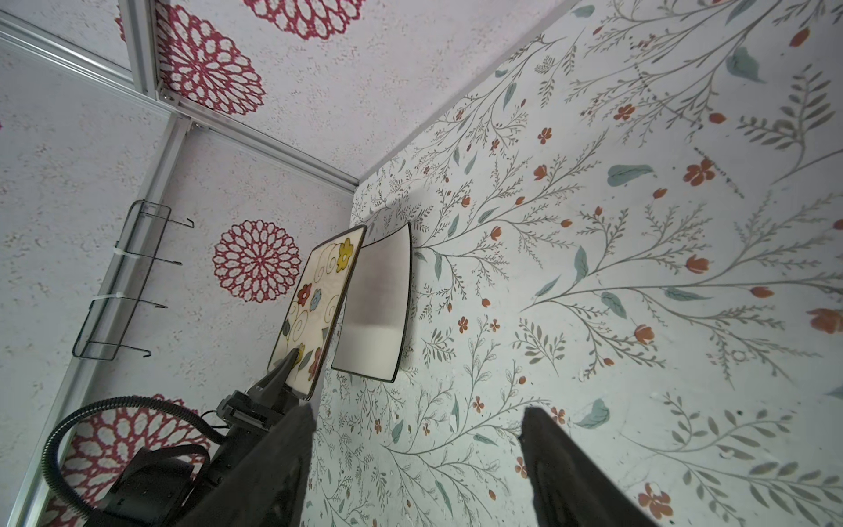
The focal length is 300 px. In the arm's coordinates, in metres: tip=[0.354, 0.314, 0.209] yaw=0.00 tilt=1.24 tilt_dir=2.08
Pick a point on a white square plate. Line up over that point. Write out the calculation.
White square plate: pixel (373, 310)
Going straight down, the gripper lands at: (651, 425)
Offset right in the picture ≈ -0.334 m
Offset up in the picture ≈ 0.165 m
Picture right, in the arm's axes = (cos(yaw), sin(yaw)) = (cos(0.00), sin(0.00)) = (1.000, 0.000)
Picture up, in the arm's axes = (-sin(yaw), cos(yaw)) = (0.000, 1.000)
Move = offset right × picture right + offset up × picture up = -0.334 × (1.000, 0.000) + 0.165 × (0.000, 1.000) = (-0.334, 0.165) m
New position = tip + move = (0.354, 0.314) + (-0.334, 0.165) = (0.020, 0.479) m
Distance to move = √((-0.334)² + 0.165²) = 0.373 m
Lined up before moving (within 0.02 m)? 0.373 ≥ 0.02, so no
